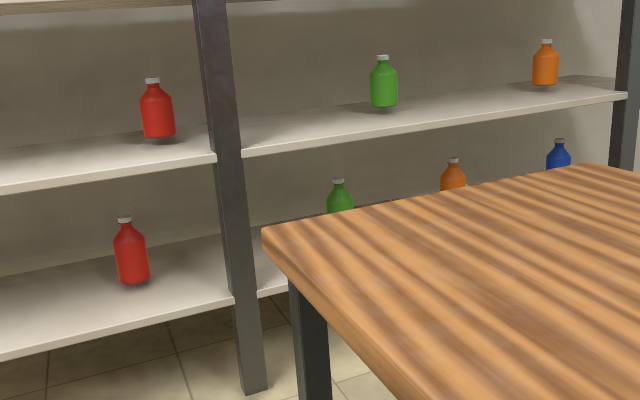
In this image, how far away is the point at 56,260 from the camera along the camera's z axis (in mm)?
2160

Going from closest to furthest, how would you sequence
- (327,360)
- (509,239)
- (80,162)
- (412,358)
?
(412,358)
(509,239)
(327,360)
(80,162)

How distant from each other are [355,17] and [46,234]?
4.923 ft

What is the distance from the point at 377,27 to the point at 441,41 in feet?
1.102

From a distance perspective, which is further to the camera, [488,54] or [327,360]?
[488,54]

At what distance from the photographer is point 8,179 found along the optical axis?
1.458 meters

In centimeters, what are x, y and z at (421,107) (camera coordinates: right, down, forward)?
(38.2, -34.8, 213.2)

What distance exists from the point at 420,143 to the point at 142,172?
4.894 ft

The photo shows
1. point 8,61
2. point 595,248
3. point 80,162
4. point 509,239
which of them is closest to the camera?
point 595,248

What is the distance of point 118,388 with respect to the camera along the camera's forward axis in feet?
6.353

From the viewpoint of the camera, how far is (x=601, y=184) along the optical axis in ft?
3.723

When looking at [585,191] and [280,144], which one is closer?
[585,191]

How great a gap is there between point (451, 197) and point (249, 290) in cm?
84.2

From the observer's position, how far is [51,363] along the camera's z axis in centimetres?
211.5

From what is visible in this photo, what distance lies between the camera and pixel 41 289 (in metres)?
1.877

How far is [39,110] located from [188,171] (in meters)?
0.573

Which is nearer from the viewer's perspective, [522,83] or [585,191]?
[585,191]

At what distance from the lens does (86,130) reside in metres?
2.085

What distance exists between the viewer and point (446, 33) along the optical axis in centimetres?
257.0

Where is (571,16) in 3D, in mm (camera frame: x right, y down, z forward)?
(1254, -915, 2822)

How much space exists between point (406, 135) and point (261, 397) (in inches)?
53.58

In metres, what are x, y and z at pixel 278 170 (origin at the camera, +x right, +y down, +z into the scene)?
(-0.177, -0.126, 2.420)

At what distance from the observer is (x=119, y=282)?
1.888 m
